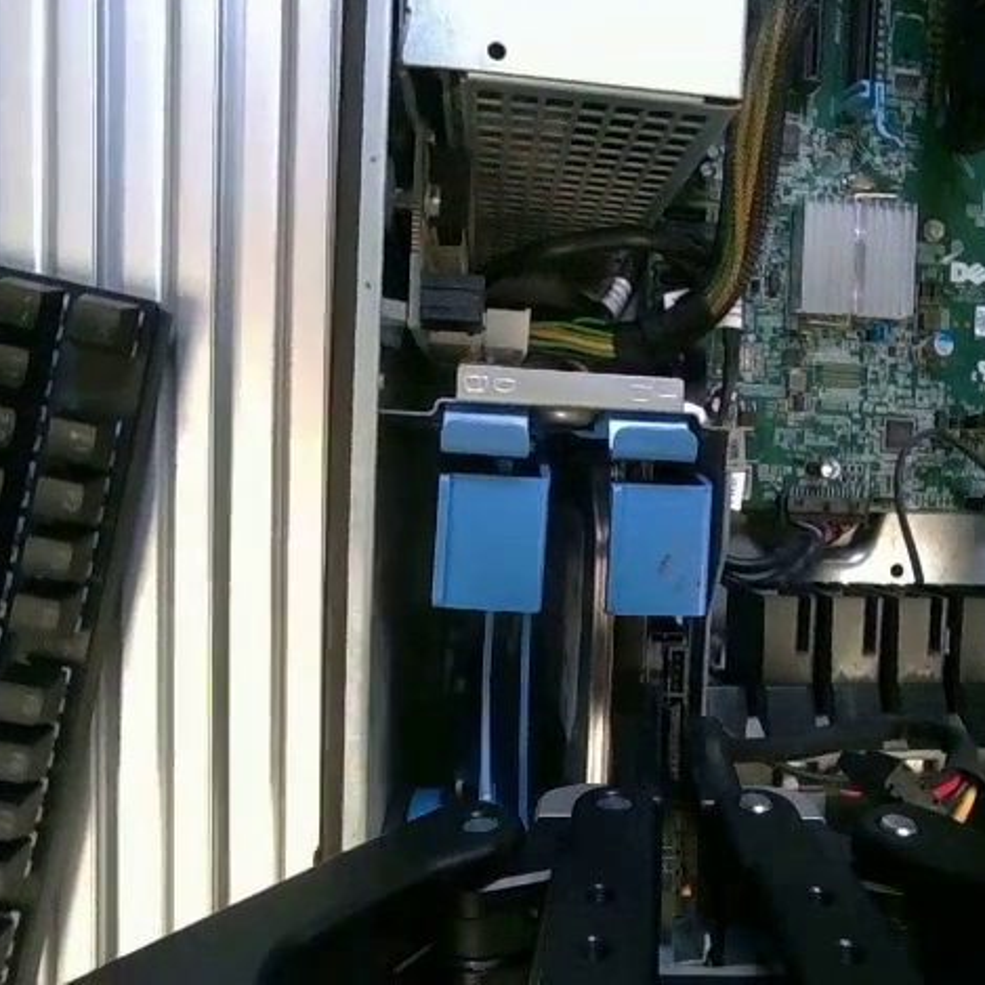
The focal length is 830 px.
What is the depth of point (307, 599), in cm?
31.2
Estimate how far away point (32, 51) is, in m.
0.289
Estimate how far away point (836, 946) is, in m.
0.076
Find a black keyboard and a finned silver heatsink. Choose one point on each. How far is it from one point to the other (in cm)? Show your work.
Black keyboard: at (47, 366), depth: about 26.4 cm
Finned silver heatsink: at (853, 259), depth: about 30.1 cm
Gap across the image: about 27.5 cm
Depth gap = 30.1 - 26.4 = 3.7 cm
Distance = sqrt(gap across the image^2 + depth gap^2) = sqrt(27.5^2 + 3.7^2) = 27.7 cm
